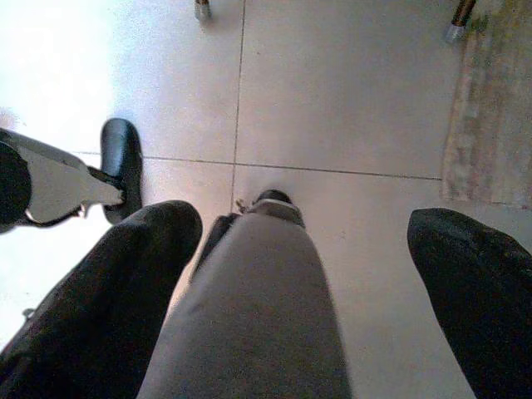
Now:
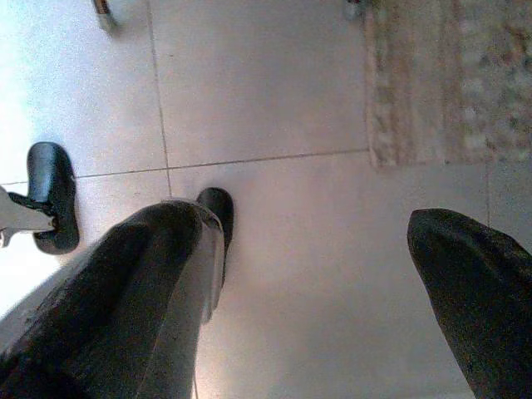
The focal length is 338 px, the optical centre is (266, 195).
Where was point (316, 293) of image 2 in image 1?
[358, 314]
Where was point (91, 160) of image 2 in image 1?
[161, 143]
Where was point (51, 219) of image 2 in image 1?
[120, 192]
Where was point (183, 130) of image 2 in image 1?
[256, 129]
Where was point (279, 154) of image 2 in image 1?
[348, 169]
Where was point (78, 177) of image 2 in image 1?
[146, 157]
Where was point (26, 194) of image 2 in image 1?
[99, 166]
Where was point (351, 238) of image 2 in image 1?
[405, 266]
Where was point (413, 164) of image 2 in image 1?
[486, 203]
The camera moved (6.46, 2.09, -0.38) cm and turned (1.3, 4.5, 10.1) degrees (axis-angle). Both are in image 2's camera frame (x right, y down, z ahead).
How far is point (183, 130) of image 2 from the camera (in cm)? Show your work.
Same point in image 1: (256, 129)
Lens distortion: small
Without the rotation = (256, 129) rotated by (-1.3, -4.5, -10.1) degrees = (219, 142)
Disparity in x = 219 − 183 = 36 px
Pixels from centre = 219 − 266 = -47 px
Depth = (focal length × move right − pixels from centre × move ahead) ÷ disparity = (338 × 6.46 − (-47) × (-0.38)) ÷ 36 = (2183.48 − 17.86) ÷ 36 = 2165.62 ÷ 36 = 60.2 cm
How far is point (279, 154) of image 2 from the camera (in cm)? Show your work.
Same point in image 1: (348, 169)
Lens distortion: small
Without the rotation = (348, 169) rotated by (-1.3, -4.5, -10.1) degrees = (315, 166)
Disparity in x = 315 − 279 = 36 px
Pixels from centre = 315 − 266 = 49 px
Depth = (focal length × move right − pixels from centre × move ahead) ÷ disparity = (338 × 6.46 − 49 × (-0.38)) ÷ 36 = (2183.48 − (-18.62)) ÷ 36 = 2202.1 ÷ 36 = 61.2 cm
